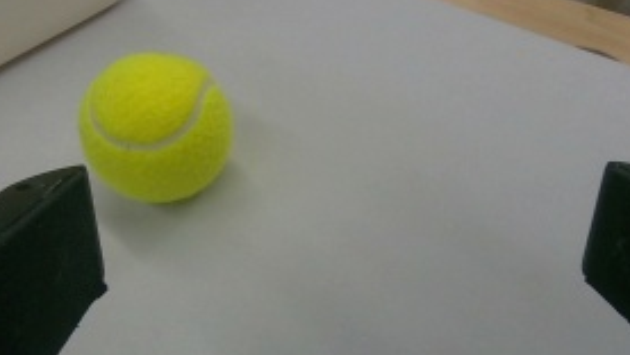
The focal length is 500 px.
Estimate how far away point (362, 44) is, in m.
0.33
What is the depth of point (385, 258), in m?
0.22
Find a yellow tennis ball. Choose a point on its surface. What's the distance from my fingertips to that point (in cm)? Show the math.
Where the fingertips would meet: at (345, 219), depth ~ 11.2 cm
Yellow tennis ball: at (155, 108), depth ~ 19.5 cm
Forward = object depth - fingertip depth = 19.5 - 11.2 = 8.3 cm
Right of the fingertips ~ -6.8 cm
Down from the fingertips ~ -3.9 cm
Total distance = sqrt(forward**2 + right**2 + down**2) = sqrt(8.3**2 + (-6.8)**2 + (-3.9)**2) = 11.4 cm
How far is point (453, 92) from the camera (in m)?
0.29
